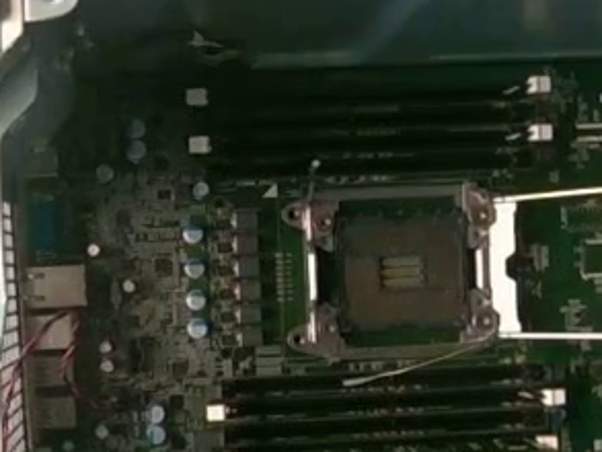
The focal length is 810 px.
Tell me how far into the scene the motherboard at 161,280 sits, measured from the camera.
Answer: roughly 35.3 cm
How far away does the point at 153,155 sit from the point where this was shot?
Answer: roughly 35.5 cm
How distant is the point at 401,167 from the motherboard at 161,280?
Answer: roughly 11.8 cm
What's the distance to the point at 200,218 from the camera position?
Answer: roughly 35.7 cm
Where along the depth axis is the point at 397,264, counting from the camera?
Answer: roughly 36.8 cm
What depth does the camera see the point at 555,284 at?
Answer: roughly 38.2 cm
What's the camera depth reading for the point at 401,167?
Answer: roughly 37.2 cm
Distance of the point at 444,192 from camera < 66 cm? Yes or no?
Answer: yes
